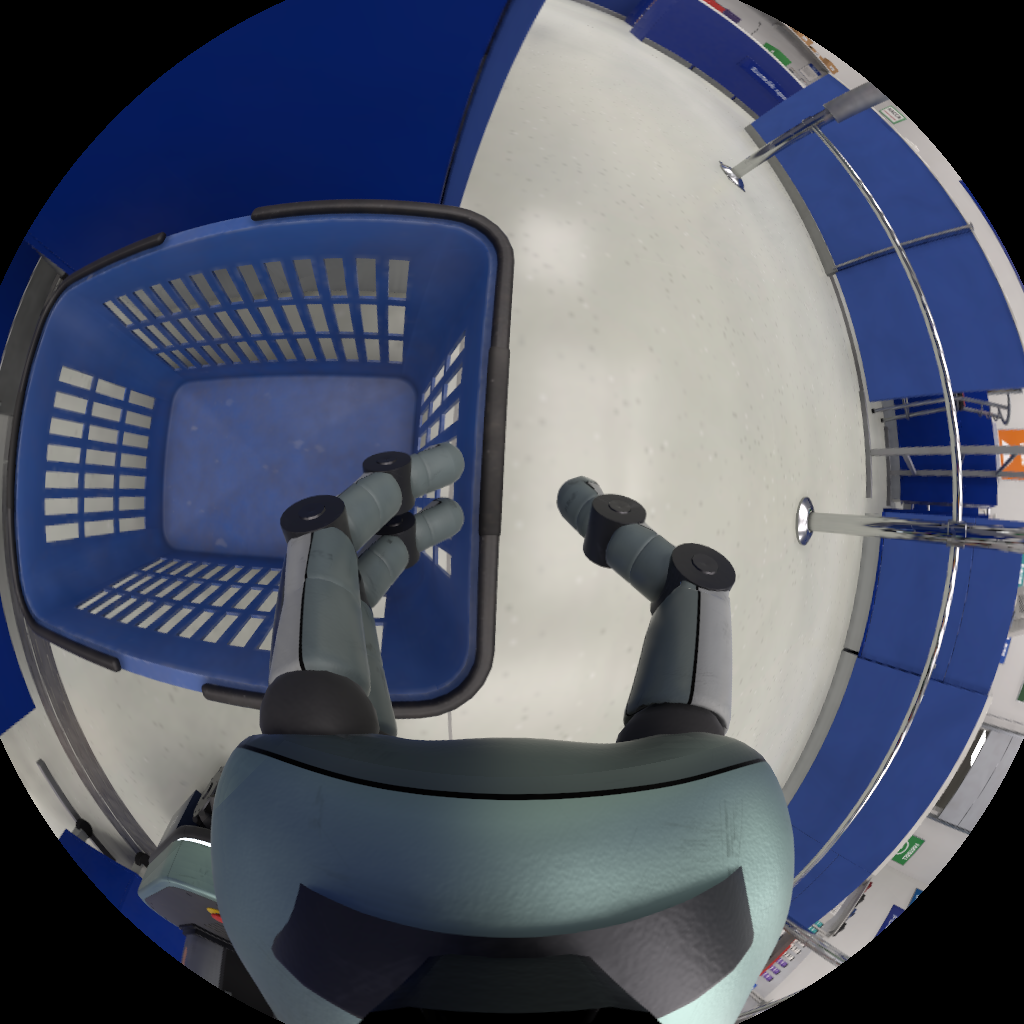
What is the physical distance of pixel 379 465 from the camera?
0.10 m

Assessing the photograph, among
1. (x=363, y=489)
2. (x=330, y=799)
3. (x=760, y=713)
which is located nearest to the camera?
(x=330, y=799)

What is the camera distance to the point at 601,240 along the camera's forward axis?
1.442ft

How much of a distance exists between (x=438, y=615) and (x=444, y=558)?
172 mm

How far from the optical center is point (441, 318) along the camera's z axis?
239 millimetres

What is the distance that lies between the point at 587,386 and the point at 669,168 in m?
0.85

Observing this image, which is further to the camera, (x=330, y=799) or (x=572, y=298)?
(x=572, y=298)

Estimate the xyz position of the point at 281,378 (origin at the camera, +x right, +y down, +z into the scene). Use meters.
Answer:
(-0.273, -0.158, 0.313)

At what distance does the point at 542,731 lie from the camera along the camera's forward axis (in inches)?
17.53

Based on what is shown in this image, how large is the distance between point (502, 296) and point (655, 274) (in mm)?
531

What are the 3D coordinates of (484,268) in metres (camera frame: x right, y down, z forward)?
(-0.017, -0.147, 0.167)

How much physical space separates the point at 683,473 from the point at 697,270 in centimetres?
47.0

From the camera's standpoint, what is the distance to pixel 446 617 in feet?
0.68

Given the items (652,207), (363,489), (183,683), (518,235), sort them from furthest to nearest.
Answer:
(652,207), (518,235), (183,683), (363,489)

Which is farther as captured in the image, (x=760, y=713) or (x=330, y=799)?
(x=760, y=713)

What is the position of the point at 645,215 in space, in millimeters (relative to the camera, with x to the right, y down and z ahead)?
(279, -619, 472)

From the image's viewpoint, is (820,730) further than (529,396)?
Yes

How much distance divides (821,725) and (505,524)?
1945 mm

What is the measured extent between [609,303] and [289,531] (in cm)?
54.5

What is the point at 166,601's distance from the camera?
170mm

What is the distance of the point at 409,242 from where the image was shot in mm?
161

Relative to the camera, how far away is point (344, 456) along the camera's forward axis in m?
0.34

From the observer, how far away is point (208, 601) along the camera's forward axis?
19.4 centimetres
